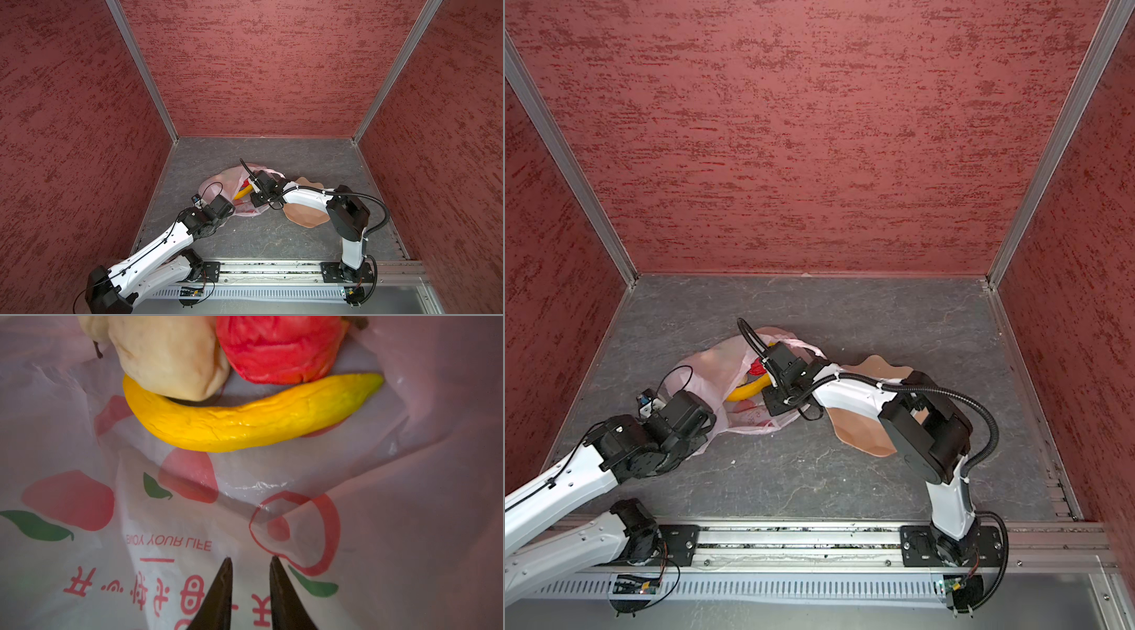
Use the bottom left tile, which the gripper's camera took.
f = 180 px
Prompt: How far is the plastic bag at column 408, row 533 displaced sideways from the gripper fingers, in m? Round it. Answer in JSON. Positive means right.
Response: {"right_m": 0.10}

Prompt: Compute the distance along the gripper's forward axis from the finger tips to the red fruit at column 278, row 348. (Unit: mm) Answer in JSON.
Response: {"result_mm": 42}

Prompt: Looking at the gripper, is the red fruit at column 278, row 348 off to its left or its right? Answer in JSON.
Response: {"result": "right"}

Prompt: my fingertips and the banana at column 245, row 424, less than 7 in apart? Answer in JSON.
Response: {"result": true}

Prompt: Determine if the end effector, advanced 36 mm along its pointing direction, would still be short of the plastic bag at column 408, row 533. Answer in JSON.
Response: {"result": false}

